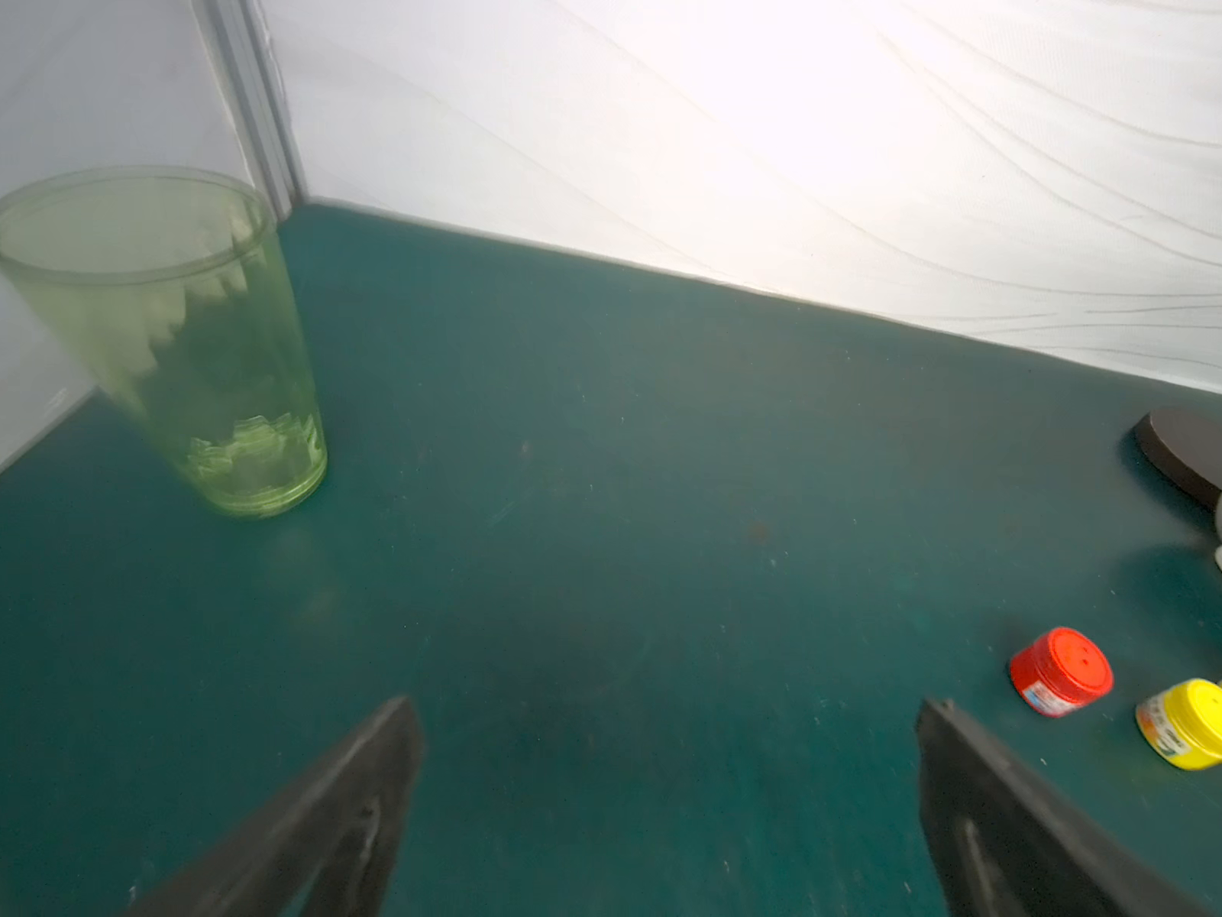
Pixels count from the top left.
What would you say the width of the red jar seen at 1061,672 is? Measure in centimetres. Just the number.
4.4

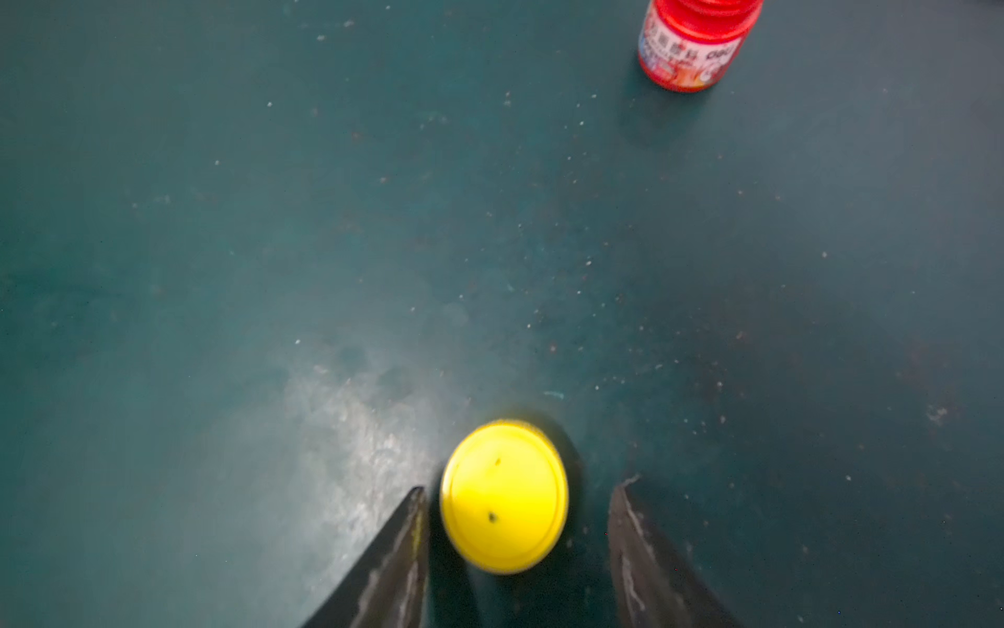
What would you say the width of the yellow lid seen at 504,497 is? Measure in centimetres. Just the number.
3.4

